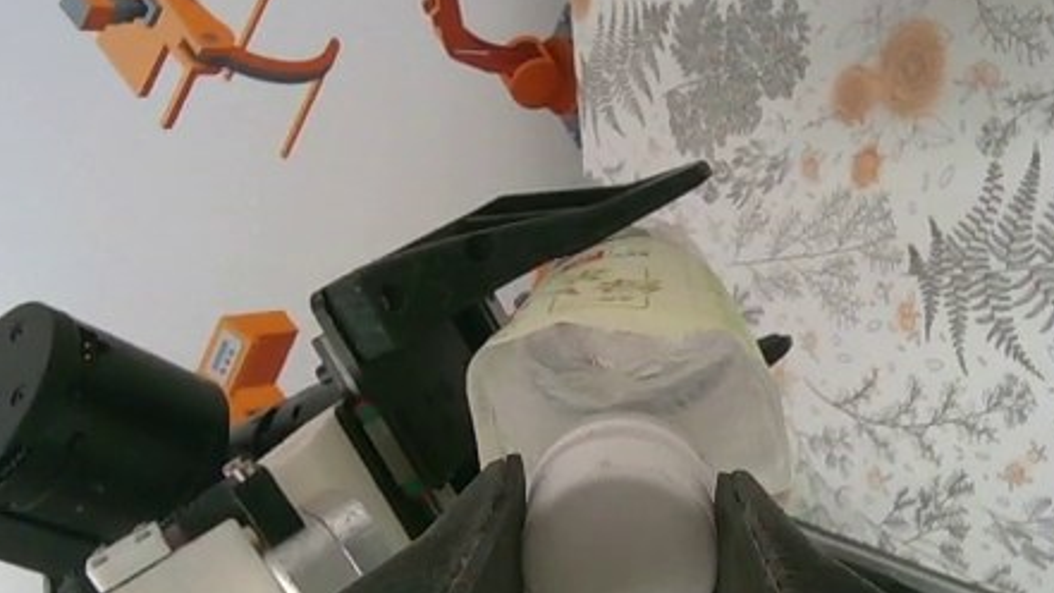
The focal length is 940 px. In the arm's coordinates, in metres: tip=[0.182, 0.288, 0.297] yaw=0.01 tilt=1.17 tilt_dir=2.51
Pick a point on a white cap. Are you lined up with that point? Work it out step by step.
White cap: pixel (622, 493)
Where the gripper would land, going straight down: right of the picture
Offset right in the picture ~ 0.010 m, ignoring height (the point only appears left of the landing spot because of the viewpoint)
Offset up in the picture ~ 0.004 m
Picture right, in the arm's axes = (cos(yaw), sin(yaw)) = (cos(0.01), sin(0.01)) = (1.000, 0.010)
Picture up, in the arm's axes = (-sin(yaw), cos(yaw)) = (-0.010, 1.000)
Move = offset right * picture right + offset up * picture up = 0.010 * (1.000, 0.010) + 0.004 * (-0.010, 1.000) = (0.010, 0.004) m
New position = tip + move = (0.182, 0.288) + (0.010, 0.004) = (0.192, 0.292) m
Distance to move = sqrt(0.010**2 + 0.004**2) = 0.011 m
Lined up (within 0.02 m)? 0.011 < 0.02, so yes
